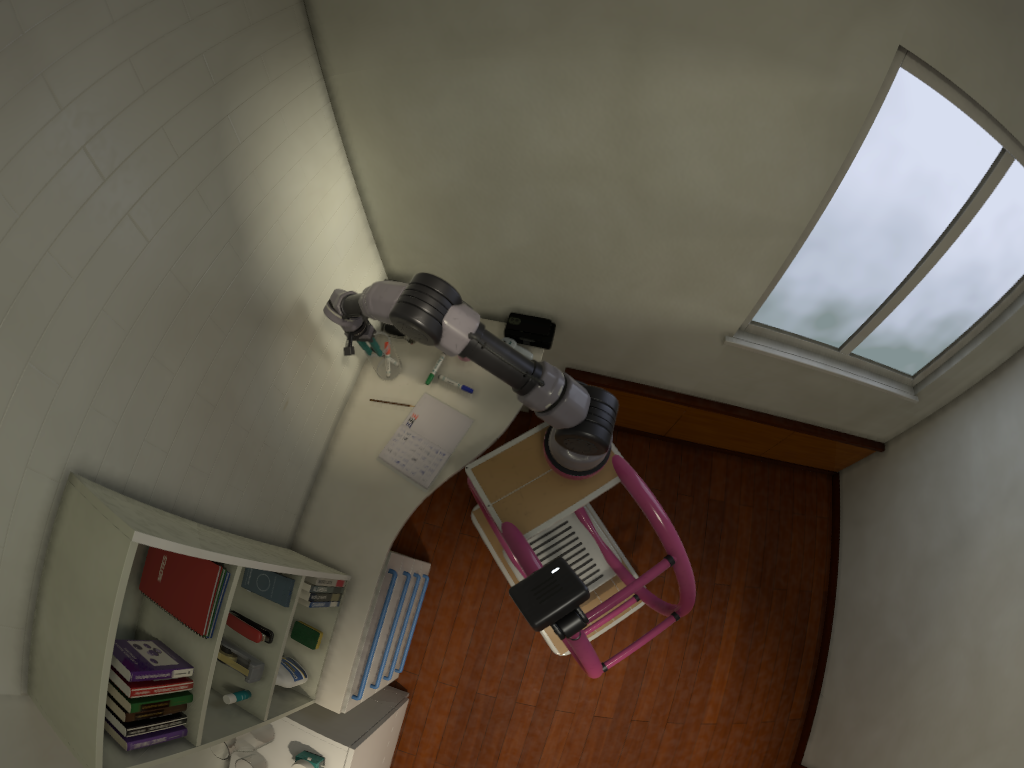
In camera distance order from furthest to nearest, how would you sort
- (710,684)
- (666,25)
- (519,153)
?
(710,684) > (519,153) > (666,25)

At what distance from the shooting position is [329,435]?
1.365m

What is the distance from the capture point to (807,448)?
1816mm

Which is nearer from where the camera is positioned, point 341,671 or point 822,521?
point 341,671

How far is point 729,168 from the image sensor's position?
80.6 cm

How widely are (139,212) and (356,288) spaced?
871 millimetres

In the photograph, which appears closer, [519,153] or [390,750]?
[519,153]

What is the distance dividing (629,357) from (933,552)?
1707 mm

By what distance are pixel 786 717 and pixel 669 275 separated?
2.354m

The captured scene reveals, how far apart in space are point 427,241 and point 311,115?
0.584 meters

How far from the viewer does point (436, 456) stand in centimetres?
134.1

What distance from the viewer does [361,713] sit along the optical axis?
1.138m

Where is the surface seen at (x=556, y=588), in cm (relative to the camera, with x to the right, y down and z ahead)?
(6.4, 29.6, 54.9)

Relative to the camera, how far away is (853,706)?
107.3cm

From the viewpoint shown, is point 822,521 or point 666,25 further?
point 822,521

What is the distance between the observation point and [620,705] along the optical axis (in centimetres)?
151.4

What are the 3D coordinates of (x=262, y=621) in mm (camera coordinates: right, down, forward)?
(-634, 603, 802)

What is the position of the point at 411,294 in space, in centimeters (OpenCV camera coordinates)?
(-17.8, -15.8, 70.9)

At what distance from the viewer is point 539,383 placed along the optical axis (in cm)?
80.2

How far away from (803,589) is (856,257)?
1812 mm

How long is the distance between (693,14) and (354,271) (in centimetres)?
121.8

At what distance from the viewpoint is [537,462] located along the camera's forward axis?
1.081m

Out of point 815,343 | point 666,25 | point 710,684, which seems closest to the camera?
point 666,25
